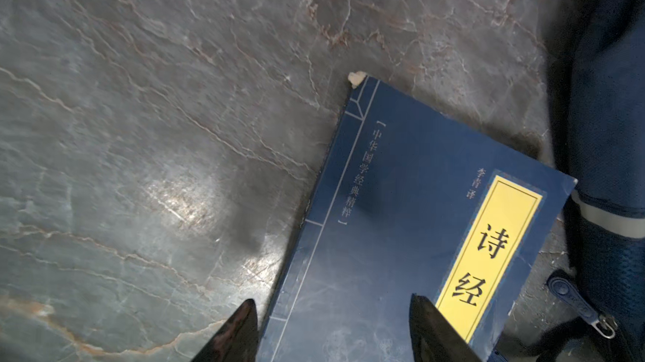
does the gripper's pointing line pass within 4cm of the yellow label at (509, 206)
Nope.

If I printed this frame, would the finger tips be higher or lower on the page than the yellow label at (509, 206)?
Lower.

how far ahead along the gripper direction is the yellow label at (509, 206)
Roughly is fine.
0.05m.

